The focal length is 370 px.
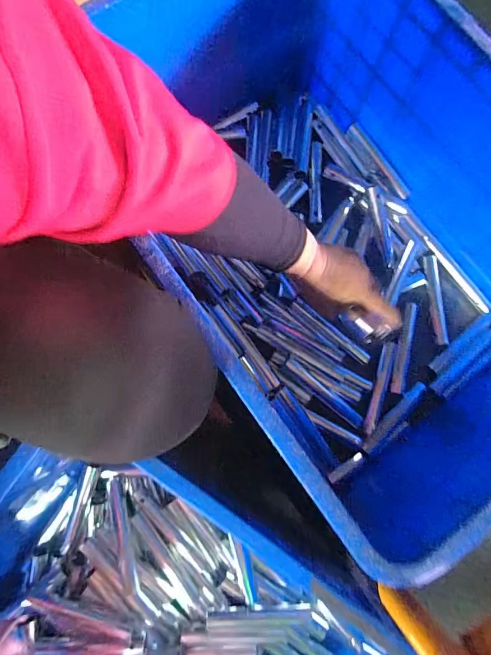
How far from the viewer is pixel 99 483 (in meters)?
0.543

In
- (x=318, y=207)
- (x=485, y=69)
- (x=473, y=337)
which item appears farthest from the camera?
(x=318, y=207)

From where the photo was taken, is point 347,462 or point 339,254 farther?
point 347,462

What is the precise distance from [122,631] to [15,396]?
385mm

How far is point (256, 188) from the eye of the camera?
35.7 centimetres

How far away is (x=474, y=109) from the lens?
1.415 ft

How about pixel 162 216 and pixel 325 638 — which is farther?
pixel 325 638

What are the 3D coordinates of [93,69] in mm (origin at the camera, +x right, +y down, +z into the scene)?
(-77, -132, 195)

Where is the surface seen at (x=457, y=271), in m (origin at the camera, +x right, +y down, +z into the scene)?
(0.333, -0.088, 0.585)

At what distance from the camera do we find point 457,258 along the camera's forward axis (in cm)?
57.6

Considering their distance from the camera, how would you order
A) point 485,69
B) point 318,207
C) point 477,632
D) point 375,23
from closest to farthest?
point 477,632
point 485,69
point 375,23
point 318,207

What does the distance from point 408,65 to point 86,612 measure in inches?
31.85

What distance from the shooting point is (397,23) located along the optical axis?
1.488 feet

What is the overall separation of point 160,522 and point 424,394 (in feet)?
1.382

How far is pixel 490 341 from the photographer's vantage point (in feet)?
1.811

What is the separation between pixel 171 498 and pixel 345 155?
1.962 feet

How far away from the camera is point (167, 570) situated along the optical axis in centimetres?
51.9

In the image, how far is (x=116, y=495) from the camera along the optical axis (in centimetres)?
52.9

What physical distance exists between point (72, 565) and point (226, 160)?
1.822 ft

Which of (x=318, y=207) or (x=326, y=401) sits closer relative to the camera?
(x=326, y=401)

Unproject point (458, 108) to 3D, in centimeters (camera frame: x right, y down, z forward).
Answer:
(25.4, -26.1, 44.9)

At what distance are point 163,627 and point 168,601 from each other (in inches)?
1.43

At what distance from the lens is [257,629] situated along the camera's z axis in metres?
0.488
